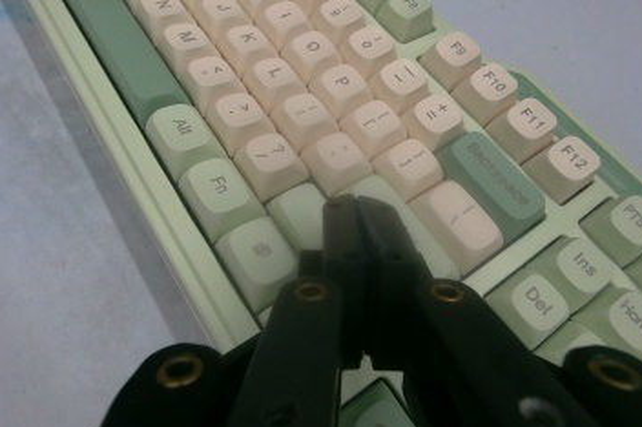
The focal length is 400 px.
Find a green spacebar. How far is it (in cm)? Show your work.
Location: (146, 83)
Endpoints: (104, 65), (148, 39)
Size in the image = √((148 − 104)² + (65 − 39)²) = 51 px
Physical size ≈ 1.7 cm
Distance from the camera = focal length × physical size / size in the image = 400 × 1.7 / 51 = 13.3 cm
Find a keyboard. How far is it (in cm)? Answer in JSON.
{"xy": [269, 104], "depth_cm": 13.2}
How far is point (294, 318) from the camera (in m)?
0.065
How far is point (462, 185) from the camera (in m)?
0.126
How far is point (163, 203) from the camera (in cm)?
11.5
